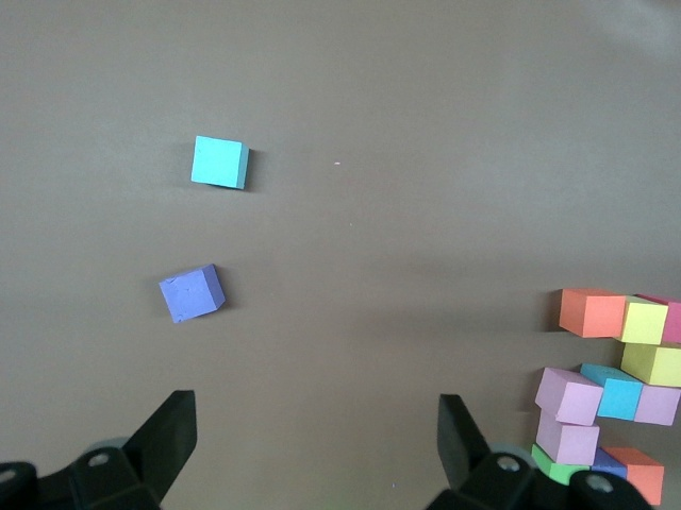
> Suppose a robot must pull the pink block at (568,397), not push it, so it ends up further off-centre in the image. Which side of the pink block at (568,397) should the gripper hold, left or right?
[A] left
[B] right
[B]
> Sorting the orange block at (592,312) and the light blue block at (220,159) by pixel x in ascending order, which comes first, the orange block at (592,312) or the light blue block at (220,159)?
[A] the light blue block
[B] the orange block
[A]
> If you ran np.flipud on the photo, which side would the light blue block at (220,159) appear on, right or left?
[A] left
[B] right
[A]
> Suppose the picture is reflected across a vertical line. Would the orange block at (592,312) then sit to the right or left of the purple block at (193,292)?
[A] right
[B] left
[B]
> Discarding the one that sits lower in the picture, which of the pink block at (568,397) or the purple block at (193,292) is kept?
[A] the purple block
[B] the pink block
[A]
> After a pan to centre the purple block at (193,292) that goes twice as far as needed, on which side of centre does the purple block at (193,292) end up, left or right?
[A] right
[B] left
[A]
